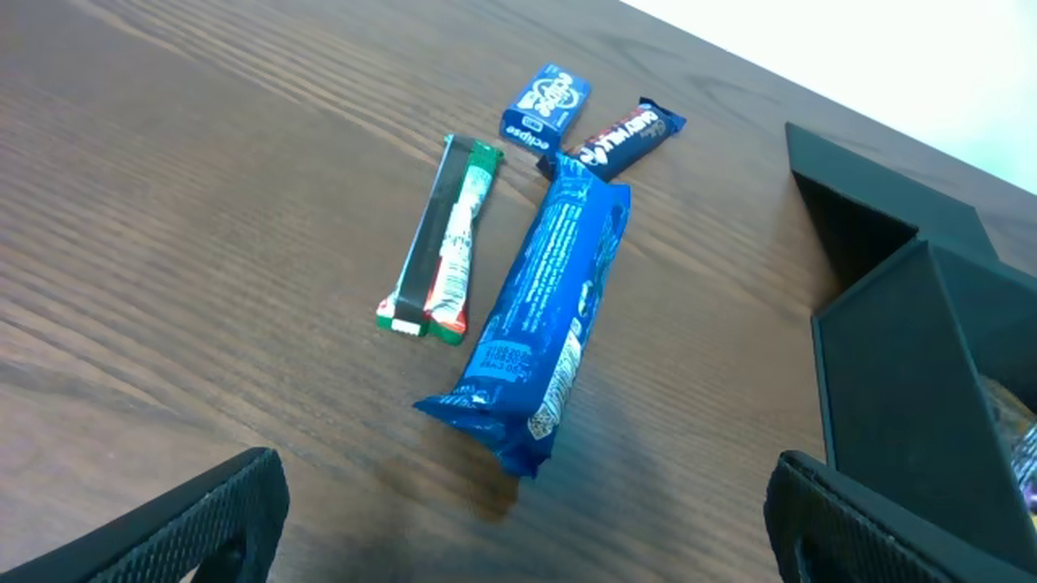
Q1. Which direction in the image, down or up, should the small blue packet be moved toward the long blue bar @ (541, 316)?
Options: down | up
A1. down

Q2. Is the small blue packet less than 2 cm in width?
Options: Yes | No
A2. No

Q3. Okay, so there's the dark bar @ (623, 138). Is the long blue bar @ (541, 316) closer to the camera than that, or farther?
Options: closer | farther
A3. closer

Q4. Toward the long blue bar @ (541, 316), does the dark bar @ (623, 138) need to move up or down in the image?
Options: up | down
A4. down

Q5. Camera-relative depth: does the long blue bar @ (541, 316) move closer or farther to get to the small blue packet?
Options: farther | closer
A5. farther

